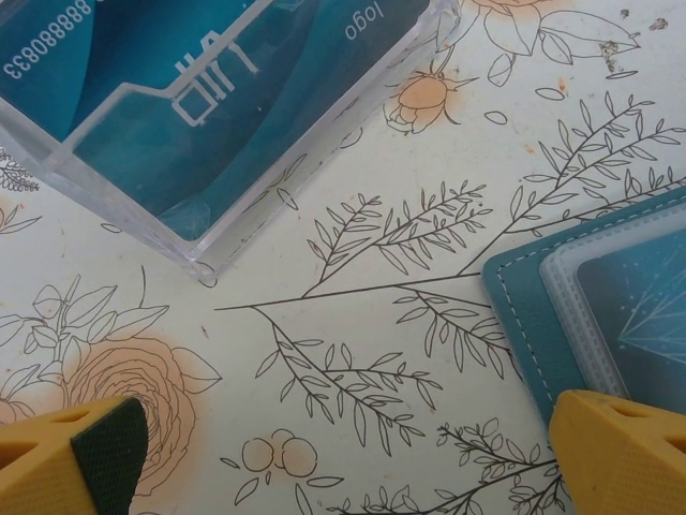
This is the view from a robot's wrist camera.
Checking: how far is point column 120, row 274 from point column 437, row 480? (Unit: centimeters) -> 10.1
How far apart, point to point, are point column 245, row 266 and point column 148, row 412? (Unit: centimeters) -> 4.6
Say the depth of point column 148, row 412. (Unit: centimeters) -> 11.1
Given point column 89, row 201 and point column 576, row 175, return the one closer to the camera. -> point column 89, row 201
Compute the depth of point column 475, row 481 in camera coordinates. (Unit: centimeters) -> 9.7
Q: distance between point column 89, row 201 and point column 576, row 175? (Unit: centimeters) -> 11.6
how far away is point column 245, row 266 from the camera in this shot
(Unit: centimeters) -> 11.5
Let me know the depth of point column 437, row 480. (Unit: centimeters) -> 9.9
